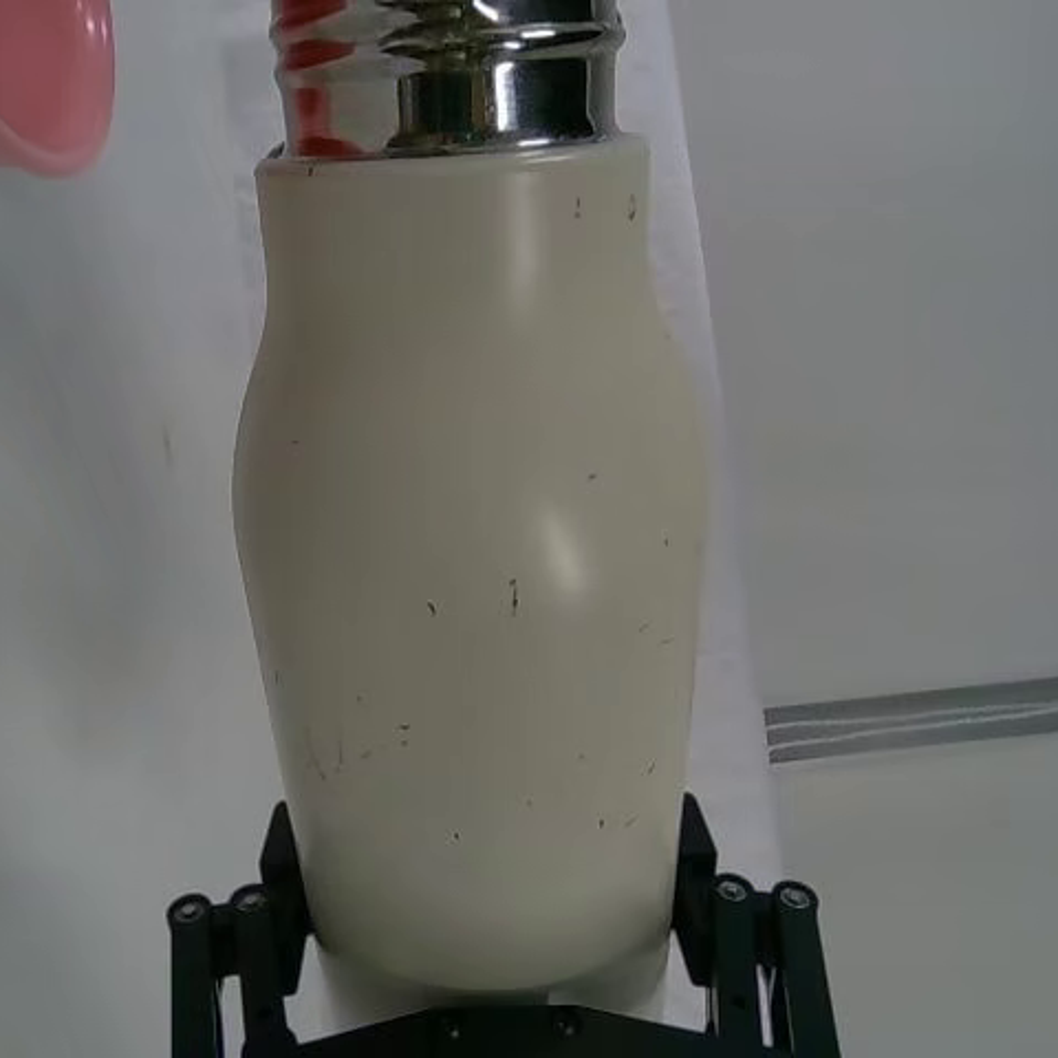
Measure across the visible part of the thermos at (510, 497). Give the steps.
Actual span ≈ 6.7 cm
Edges: (234, 497), (706, 497)
Span in the image = 706 - 234 = 472 px
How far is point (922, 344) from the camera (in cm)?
72.1
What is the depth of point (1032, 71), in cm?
70.2
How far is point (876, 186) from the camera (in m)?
0.716
